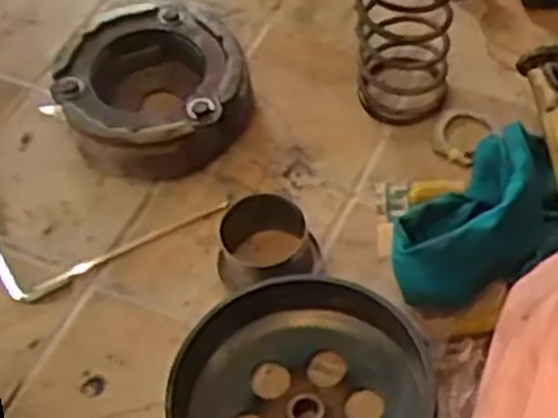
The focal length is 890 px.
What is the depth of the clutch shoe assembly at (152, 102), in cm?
49.3
